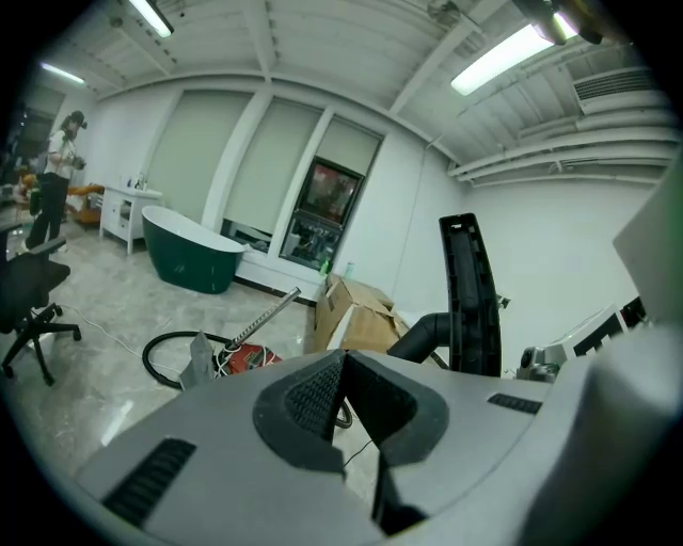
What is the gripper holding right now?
Nothing that can be seen.
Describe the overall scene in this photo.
A wide fisheye view shows a bright room with white walls, exposed ceiling pipes and a shiny grey floor. There is furniture along the left and far walls, and some equipment and packaging lie on the floor. A person stands in the background at the left.
Work out how far the red vacuum cleaner at pixel (249,359) is from the camera's viewpoint. Use m.
0.52 meters.
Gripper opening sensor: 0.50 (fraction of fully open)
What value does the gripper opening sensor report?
The gripper opening sensor reports 0.50 of fully open.
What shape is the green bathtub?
It is a long, rounded tub with sloping sides and a raised end.
